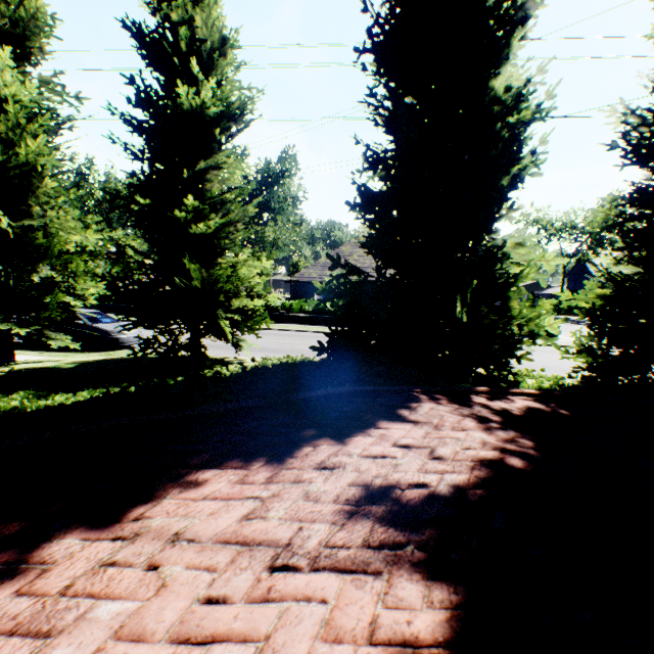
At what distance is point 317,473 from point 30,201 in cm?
1045

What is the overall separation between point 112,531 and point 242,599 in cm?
91

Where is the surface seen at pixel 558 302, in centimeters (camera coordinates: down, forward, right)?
(-385, 5241, 3709)

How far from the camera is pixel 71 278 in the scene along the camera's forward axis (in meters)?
8.95

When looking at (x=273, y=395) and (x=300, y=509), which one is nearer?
(x=300, y=509)

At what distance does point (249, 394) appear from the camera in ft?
13.0

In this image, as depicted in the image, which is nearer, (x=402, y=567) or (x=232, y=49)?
(x=402, y=567)

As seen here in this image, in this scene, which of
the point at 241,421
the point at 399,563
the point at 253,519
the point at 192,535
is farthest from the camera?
the point at 241,421

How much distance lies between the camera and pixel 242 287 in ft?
27.8

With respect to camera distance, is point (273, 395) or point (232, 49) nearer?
point (273, 395)

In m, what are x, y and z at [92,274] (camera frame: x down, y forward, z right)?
(-1.56, 9.70, -6.96)

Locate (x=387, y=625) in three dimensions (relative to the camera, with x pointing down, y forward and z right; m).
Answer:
(1.29, 1.42, 0.26)

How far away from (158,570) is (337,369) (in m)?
4.30

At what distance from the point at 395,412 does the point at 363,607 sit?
2.49 meters

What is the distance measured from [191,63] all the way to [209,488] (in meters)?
8.41

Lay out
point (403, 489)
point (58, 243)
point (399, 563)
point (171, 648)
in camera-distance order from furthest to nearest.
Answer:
1. point (58, 243)
2. point (403, 489)
3. point (399, 563)
4. point (171, 648)

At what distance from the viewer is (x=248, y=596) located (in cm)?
152

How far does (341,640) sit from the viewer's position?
1.35 metres

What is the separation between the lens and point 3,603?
1435mm

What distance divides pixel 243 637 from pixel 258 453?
4.90ft

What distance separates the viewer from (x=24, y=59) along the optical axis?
27.4 ft

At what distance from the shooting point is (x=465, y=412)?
4.10 meters

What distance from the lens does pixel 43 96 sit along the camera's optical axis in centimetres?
846
